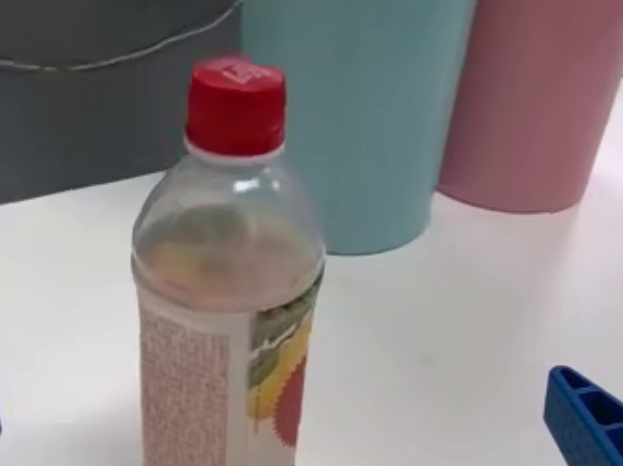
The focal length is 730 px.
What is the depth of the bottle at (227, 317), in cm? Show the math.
True size ≈ 5.9 cm
Endpoints: (140, 317), (312, 317)
Size in the image = 312 - 140 = 172 px
Depth = focal length × true size / size in the image = 730 × 5.9 / 172 = 25.0 cm
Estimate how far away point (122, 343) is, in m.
0.418
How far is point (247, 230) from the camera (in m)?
0.228
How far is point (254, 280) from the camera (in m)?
0.231
